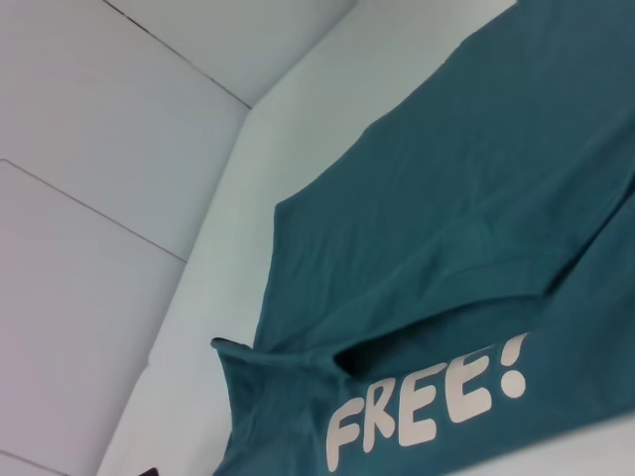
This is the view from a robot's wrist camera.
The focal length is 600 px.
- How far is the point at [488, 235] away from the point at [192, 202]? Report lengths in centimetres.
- about 75.2 cm
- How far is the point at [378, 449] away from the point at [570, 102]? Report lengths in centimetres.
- about 27.1 cm
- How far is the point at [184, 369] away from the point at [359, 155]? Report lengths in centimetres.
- about 34.9 cm
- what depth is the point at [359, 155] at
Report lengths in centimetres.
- about 66.9 cm
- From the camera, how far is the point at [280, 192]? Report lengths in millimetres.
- about 821 mm
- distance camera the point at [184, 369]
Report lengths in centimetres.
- about 76.1 cm
